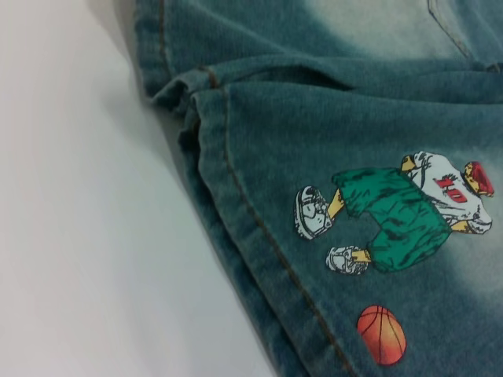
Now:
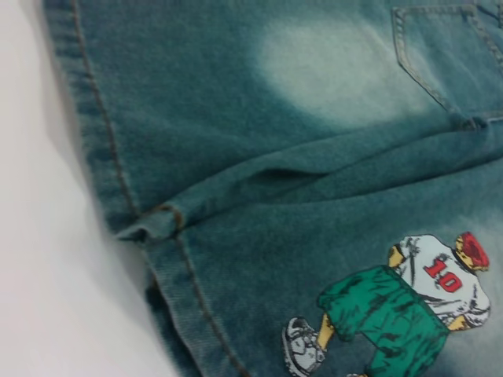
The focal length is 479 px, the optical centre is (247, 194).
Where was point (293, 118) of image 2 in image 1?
[327, 39]
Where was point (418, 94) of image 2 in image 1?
[445, 42]
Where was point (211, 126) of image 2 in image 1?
[250, 30]
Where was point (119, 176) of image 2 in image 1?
[163, 51]
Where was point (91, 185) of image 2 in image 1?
[137, 58]
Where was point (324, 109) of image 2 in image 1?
[356, 37]
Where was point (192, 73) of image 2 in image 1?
out of view
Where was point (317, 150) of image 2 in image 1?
[349, 63]
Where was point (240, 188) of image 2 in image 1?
[275, 80]
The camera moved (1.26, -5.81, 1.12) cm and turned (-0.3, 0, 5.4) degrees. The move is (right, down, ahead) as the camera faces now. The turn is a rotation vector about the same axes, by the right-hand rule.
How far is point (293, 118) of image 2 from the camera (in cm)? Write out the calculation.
Match in image 1: (327, 39)
Lens distortion: small
Corrected for the turn = (327, 39) rotated by (0.3, 0, -5.4) degrees = (312, 29)
Parallax in y = 29 - 118 = -89 px
Pixels from centre = 29 - 194 = -165 px
Depth = (focal length * move down - pixels from centre * move ahead) / parallax = (479 * (-5.81) - (-165) * 1.12) / (-89) = (-2782.99 - (-184.8)) / (-89) = -2598.19 / (-89) = 29.2 cm
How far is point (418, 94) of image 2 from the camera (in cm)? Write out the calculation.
Match in image 1: (445, 42)
Lens distortion: small
Corrected for the turn = (445, 42) rotated by (0.3, 0, -5.4) degrees = (430, 21)
Parallax in y = 21 - 94 = -73 px
Pixels from centre = 21 - 194 = -173 px
Depth = (focal length * move down - pixels from centre * move ahead) / parallax = (479 * (-5.81) - (-173) * 1.12) / (-73) = (-2782.99 - (-193.76)) / (-73) = -2589.23 / (-73) = 35.5 cm
